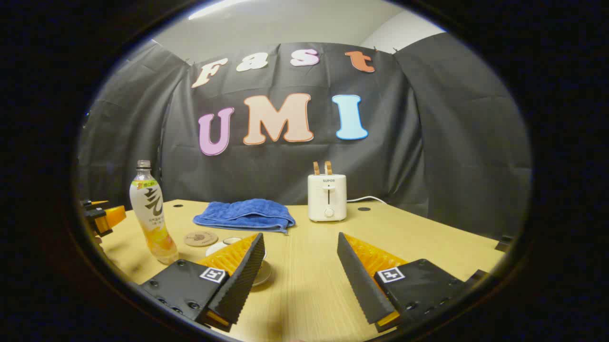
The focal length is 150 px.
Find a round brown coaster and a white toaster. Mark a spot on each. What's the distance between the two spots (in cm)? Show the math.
Round brown coaster: at (201, 238), depth ≈ 29.2 cm
White toaster: at (327, 197), depth ≈ 47.2 cm
Offset in the image plane ≈ 35.7 cm
Depth offset = 47.2 - 29.2 = 18.0 cm
Distance = √(offset in the image plane² + depth offset²) = √(35.7² + 18.0²) = 40.0 cm
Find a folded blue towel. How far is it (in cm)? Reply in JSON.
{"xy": [245, 215], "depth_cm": 44.2}
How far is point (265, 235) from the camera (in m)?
0.380
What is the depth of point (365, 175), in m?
0.736
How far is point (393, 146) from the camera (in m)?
0.727
